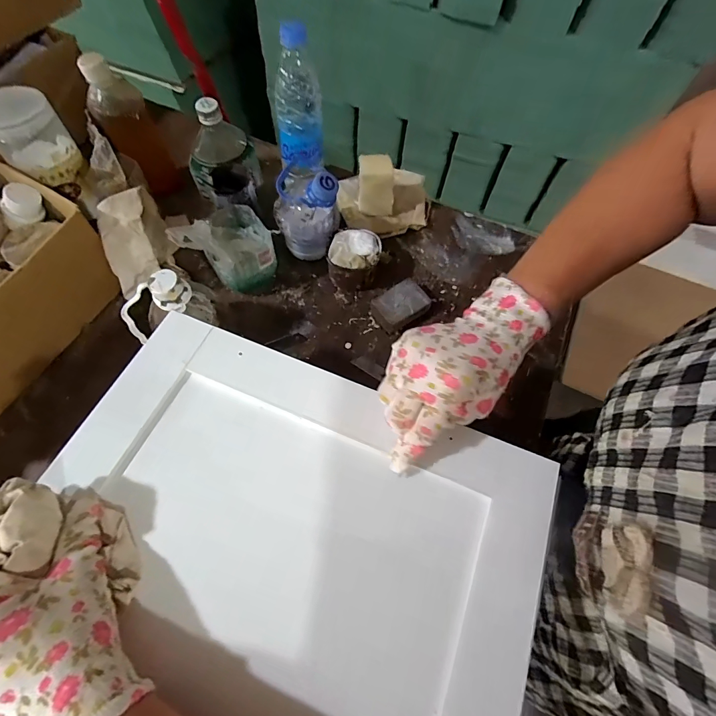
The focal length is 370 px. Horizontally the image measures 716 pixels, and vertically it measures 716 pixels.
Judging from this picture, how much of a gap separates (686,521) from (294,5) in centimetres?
116.0

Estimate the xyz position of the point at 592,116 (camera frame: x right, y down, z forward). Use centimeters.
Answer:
(54.0, -55.6, 86.0)

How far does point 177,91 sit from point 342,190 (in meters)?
0.82

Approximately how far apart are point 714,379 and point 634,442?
0.06 meters

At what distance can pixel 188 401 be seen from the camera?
0.31 metres

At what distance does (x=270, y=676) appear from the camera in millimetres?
231

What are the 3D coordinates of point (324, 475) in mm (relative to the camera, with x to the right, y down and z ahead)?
(-26, 91, 288)

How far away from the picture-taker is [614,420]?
251mm

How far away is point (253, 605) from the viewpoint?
0.25 metres

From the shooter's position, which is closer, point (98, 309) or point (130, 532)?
point (130, 532)

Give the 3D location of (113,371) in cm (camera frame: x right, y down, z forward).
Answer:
(-31.8, 1.8, 48.6)

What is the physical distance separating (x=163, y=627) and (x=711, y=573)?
11.83 inches

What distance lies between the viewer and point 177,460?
0.29 metres

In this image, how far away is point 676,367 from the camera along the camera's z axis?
0.22m

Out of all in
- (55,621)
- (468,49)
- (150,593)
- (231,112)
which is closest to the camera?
(55,621)

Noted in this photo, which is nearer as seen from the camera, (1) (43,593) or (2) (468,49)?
(1) (43,593)

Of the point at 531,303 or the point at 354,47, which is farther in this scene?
the point at 354,47

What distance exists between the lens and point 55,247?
1.343 feet

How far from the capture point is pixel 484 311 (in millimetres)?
286

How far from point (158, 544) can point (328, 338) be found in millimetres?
292

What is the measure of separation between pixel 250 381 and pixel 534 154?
1.03 m

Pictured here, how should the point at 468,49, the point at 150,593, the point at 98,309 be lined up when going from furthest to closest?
the point at 468,49
the point at 98,309
the point at 150,593

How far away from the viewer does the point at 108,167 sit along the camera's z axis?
0.48 meters
